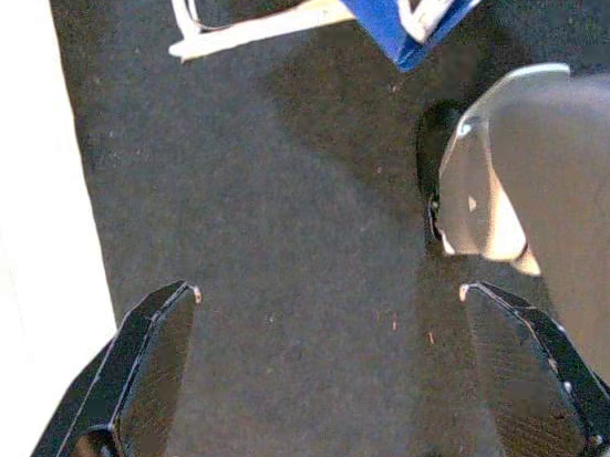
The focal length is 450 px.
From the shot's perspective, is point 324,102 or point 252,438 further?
point 252,438

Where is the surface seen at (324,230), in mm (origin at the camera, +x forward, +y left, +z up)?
(613, -27, -3)

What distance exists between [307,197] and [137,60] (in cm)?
28.7

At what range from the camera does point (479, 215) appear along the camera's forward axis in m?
0.256

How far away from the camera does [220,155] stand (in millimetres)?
610

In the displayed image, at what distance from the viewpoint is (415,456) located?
66.2 cm

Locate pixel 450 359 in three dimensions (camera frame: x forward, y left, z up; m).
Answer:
(0.627, -0.203, -0.183)

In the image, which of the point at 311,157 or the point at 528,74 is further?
the point at 311,157

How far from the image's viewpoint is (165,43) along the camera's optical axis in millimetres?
589

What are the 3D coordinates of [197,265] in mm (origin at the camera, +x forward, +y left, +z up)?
(646, 154, -52)

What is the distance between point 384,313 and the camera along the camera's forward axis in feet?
2.052

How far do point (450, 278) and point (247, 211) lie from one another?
28.8 centimetres

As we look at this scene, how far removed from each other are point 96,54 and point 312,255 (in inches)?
15.53

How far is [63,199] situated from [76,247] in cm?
7.2

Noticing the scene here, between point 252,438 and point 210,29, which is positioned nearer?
point 210,29

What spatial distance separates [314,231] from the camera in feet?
2.018

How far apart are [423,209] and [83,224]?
0.483m

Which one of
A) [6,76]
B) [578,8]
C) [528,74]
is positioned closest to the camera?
[528,74]

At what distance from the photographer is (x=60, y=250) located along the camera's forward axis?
66.8cm

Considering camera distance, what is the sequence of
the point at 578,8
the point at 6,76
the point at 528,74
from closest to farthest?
the point at 528,74, the point at 578,8, the point at 6,76

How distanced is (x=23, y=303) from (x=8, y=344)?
0.213 ft

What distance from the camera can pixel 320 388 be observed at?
0.659m

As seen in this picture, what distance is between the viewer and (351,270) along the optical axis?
0.619 metres
